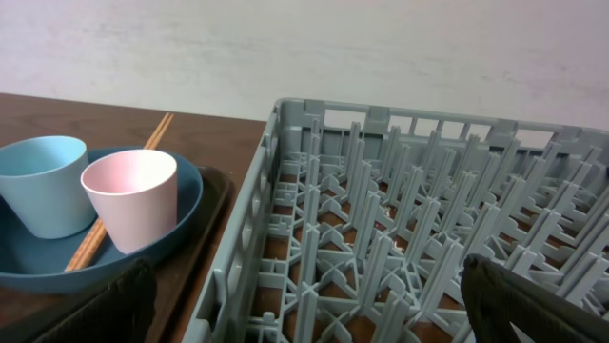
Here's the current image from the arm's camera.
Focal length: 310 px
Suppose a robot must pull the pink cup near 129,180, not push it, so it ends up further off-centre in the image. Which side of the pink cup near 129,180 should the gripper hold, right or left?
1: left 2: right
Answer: 1
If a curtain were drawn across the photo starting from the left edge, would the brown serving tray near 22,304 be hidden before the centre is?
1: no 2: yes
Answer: 2
